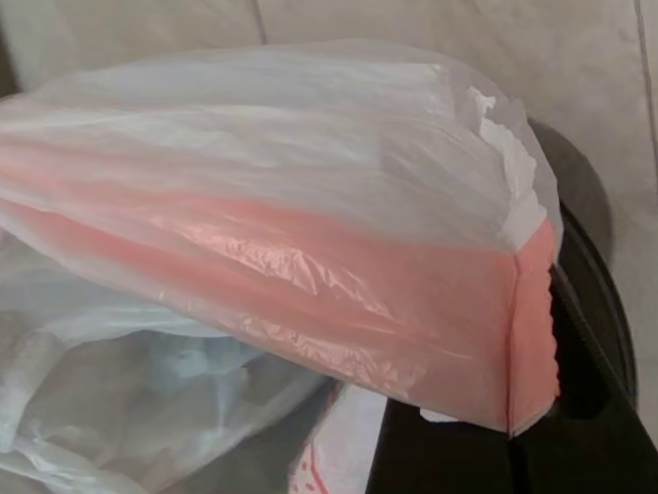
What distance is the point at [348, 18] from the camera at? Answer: 0.511 m
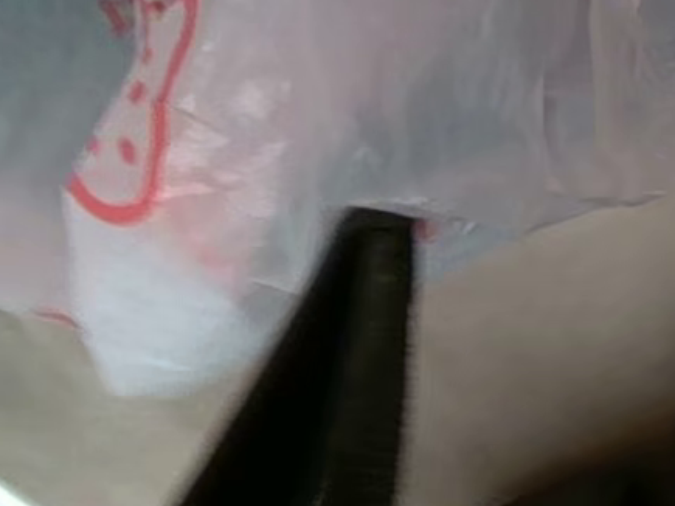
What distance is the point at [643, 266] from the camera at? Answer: 0.513 m
